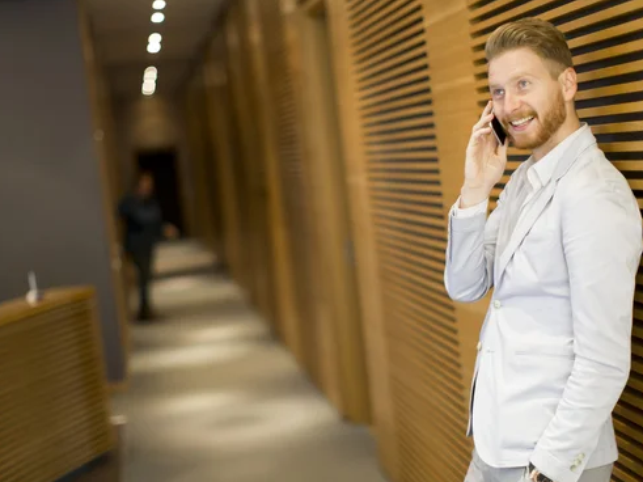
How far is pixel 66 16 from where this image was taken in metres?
7.27

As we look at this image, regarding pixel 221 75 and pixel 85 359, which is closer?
pixel 85 359

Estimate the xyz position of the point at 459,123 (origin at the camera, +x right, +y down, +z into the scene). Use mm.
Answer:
(471, -402, 3212)

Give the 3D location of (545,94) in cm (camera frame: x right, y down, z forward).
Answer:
(49, -32, 205)

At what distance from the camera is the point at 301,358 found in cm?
799

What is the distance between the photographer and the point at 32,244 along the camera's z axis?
288 inches

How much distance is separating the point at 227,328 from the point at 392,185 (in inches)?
252

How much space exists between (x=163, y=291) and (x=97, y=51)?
12.7 ft

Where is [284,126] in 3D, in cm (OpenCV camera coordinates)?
(-29, -90, 735)

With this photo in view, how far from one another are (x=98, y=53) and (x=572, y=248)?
11.5 m

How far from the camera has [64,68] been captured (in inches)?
289

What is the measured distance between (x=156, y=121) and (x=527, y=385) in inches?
876

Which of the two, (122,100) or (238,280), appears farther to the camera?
(122,100)

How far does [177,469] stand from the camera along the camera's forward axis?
18.2ft

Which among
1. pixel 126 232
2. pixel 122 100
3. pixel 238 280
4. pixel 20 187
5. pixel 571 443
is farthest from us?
pixel 122 100

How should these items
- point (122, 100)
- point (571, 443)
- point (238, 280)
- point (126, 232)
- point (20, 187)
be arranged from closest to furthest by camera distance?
point (571, 443) → point (20, 187) → point (126, 232) → point (238, 280) → point (122, 100)

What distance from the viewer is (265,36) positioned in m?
7.78

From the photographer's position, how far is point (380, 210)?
14.9ft

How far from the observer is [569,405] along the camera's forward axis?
1.92 meters

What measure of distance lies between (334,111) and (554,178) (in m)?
4.17

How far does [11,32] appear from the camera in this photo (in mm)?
7168

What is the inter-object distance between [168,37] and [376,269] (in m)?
8.60

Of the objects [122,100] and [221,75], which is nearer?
[221,75]
